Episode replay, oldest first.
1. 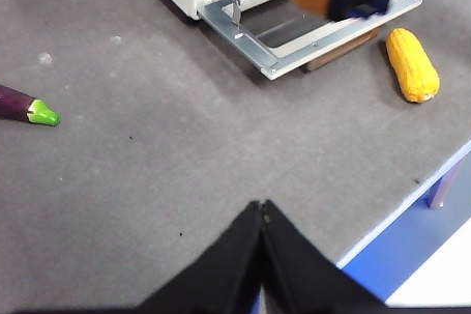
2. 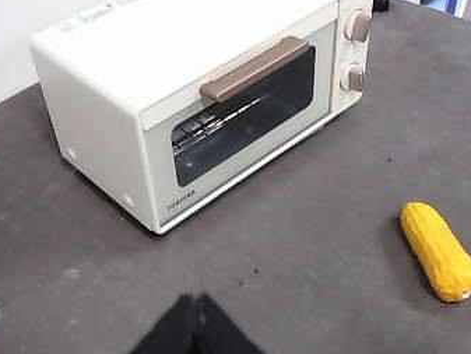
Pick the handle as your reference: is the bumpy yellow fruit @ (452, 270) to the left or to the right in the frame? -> right
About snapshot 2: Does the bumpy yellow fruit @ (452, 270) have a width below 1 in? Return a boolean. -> false
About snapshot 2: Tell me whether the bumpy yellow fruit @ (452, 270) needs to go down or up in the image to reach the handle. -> up
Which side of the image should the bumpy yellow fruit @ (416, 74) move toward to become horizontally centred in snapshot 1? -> left
